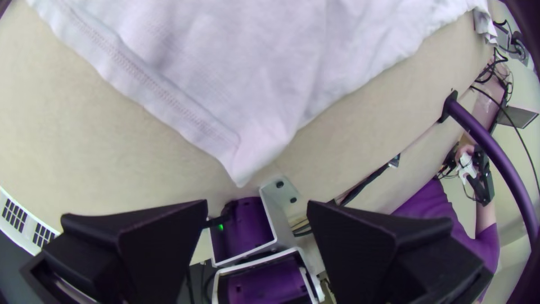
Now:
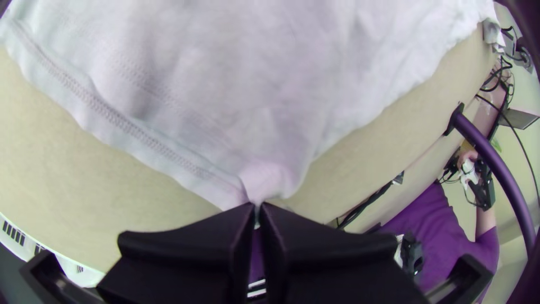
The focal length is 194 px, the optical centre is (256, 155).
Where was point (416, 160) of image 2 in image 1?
[412, 144]
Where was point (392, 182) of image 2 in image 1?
[388, 164]
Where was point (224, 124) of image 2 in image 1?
[227, 80]
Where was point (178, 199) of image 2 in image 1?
[180, 157]
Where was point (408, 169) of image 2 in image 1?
[403, 153]
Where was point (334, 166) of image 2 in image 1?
[328, 135]
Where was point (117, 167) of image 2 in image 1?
[128, 120]
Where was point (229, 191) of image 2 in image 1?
[228, 147]
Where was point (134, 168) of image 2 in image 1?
[143, 121]
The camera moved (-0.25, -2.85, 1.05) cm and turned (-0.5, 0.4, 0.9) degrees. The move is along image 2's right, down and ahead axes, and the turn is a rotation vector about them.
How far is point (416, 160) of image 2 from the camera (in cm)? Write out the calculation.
In image 1: (412, 144)
Lens distortion: too large to triangulate
Depth by eye ≈ 20.9 cm
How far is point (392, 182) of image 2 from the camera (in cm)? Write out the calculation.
In image 1: (388, 164)
Lens distortion: too large to triangulate
Depth by eye ≈ 21.4 cm
